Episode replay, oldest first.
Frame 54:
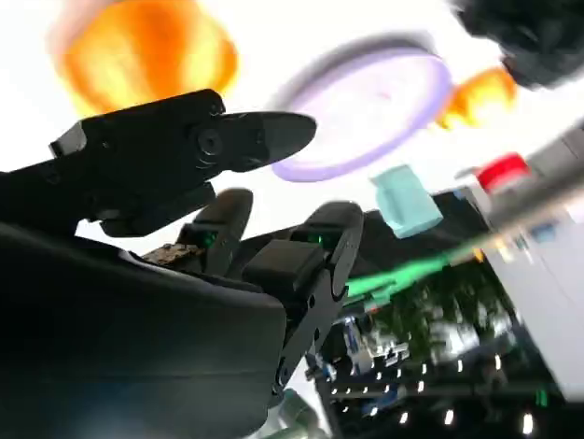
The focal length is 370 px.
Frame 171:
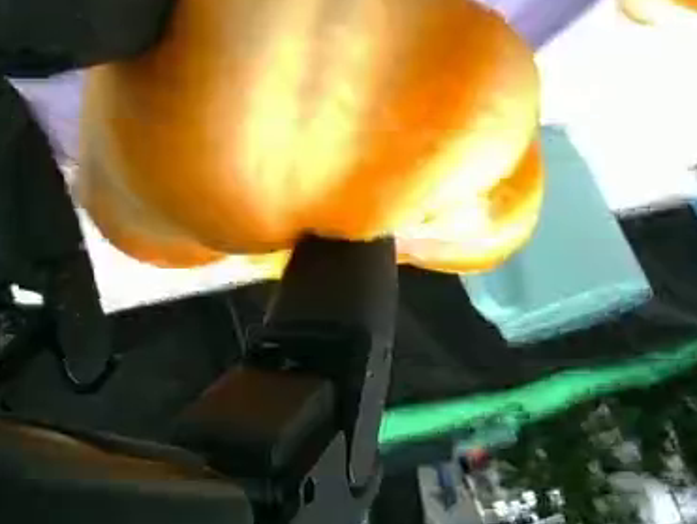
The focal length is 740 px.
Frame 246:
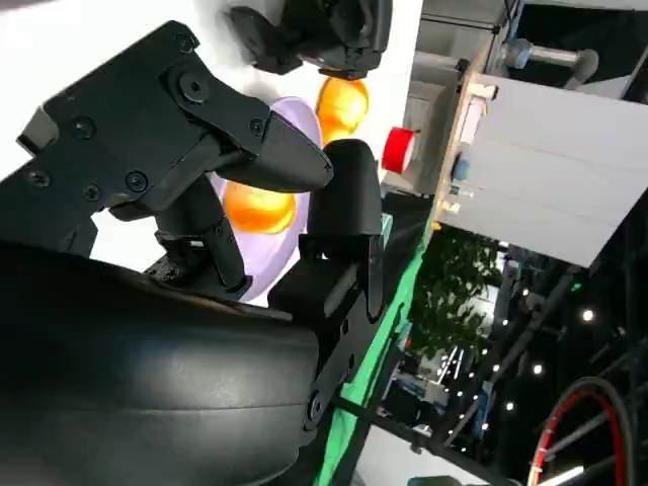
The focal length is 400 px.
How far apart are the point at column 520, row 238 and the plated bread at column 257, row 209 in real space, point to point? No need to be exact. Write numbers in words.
Two thousand four hundred eighty-four millimetres
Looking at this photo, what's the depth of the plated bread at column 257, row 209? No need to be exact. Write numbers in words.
Three hundred thirty-one millimetres
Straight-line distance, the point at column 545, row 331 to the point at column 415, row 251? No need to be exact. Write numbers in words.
Four thousand two hundred sixty-seven millimetres
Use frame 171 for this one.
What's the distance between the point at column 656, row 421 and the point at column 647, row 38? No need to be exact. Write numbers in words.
Three thousand three hundred ninety-eight millimetres
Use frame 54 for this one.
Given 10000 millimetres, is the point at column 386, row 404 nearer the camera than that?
Yes
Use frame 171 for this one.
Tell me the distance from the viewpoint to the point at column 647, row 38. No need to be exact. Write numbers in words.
Three hundred forty-nine millimetres
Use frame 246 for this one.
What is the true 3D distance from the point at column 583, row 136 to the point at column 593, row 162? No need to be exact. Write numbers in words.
One hundred fifty-six millimetres
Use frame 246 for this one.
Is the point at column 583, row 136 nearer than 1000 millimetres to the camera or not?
No
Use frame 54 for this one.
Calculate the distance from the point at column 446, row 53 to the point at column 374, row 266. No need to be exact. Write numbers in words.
Six hundred seventy-six millimetres
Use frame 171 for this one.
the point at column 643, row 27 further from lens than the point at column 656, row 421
No
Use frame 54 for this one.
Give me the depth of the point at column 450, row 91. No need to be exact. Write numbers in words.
Three hundred sixty-eight millimetres
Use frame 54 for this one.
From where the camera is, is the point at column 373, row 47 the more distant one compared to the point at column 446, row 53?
No
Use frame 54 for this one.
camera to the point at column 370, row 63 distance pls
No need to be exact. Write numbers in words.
Two hundred eighty-eight millimetres
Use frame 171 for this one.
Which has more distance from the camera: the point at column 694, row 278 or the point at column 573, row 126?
The point at column 694, row 278
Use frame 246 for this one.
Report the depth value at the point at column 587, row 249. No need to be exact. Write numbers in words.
Two thousand three hundred eighteen millimetres
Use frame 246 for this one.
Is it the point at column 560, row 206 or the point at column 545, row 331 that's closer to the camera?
The point at column 560, row 206
